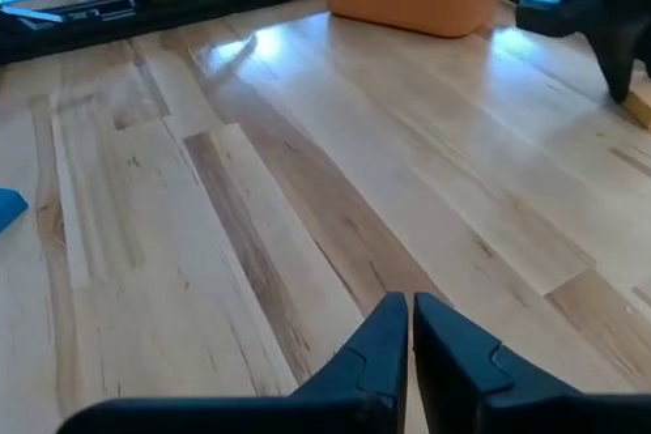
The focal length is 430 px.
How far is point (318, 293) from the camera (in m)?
0.229
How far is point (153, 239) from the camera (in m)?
0.257
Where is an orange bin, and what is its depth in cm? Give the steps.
Location: (449, 18)
Opposite edges: (356, 18), (489, 18)
Apparent span = 489 − 356 = 133 px
Actual span ≈ 14.3 cm
Depth = focal length × actual span ÷ apparent span = 430 × 14.3 ÷ 133 = 46.2 cm
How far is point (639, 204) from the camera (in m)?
0.271
